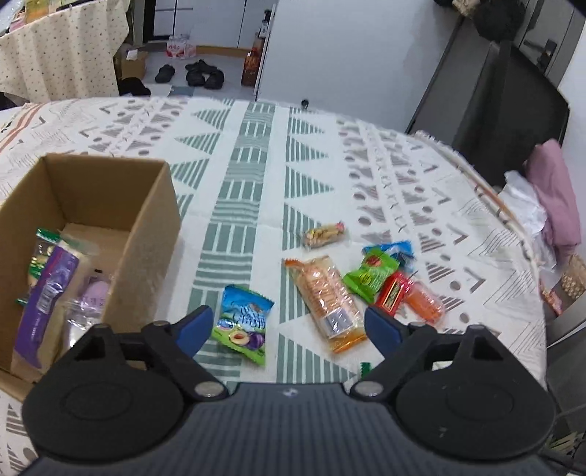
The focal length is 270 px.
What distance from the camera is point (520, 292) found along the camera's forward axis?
28.9 cm

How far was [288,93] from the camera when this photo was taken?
4.413 ft

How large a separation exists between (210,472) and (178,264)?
241mm

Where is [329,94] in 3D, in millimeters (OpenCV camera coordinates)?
(221, -830, 1337)

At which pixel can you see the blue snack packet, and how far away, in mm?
[244, 324], 207 mm

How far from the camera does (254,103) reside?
49.7 centimetres

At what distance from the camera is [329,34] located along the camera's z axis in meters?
1.054

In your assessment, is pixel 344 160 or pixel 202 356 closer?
pixel 202 356

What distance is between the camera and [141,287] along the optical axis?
16.4 cm

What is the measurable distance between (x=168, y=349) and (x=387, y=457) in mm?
68

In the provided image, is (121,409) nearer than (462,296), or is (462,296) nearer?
(121,409)

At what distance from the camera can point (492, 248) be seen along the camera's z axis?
0.345 metres

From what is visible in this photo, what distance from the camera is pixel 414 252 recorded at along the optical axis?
13.04 inches

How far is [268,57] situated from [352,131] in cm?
103.4

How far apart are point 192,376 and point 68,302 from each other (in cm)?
18.1

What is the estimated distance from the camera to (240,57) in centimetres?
203.0

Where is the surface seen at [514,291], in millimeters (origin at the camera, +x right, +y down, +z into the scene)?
(332, 69, 296)

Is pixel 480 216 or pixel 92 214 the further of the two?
pixel 480 216
